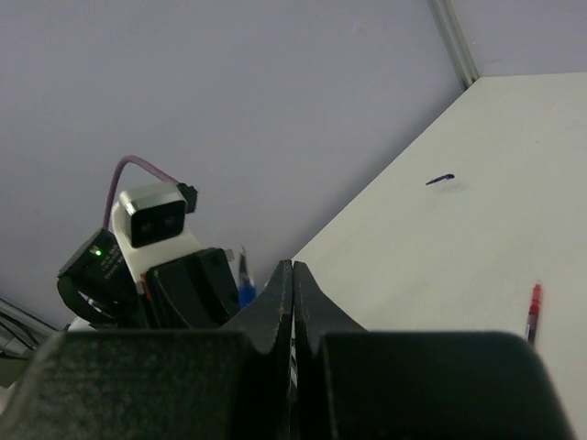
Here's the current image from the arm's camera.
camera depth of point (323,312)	9.1 cm.
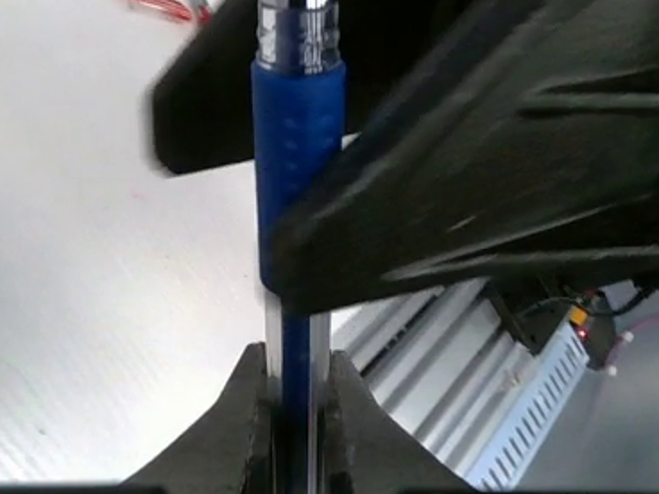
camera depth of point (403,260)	8.7 cm.
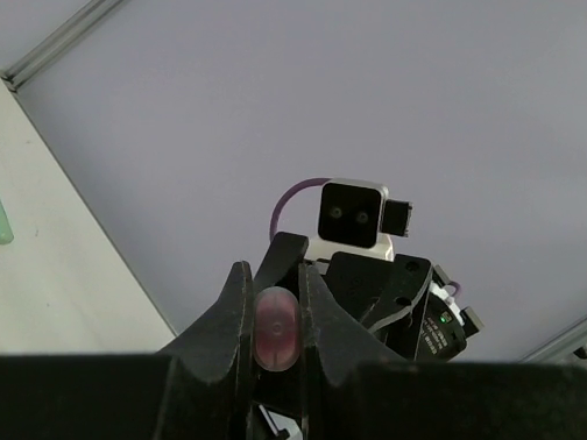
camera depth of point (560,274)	80.6 cm.
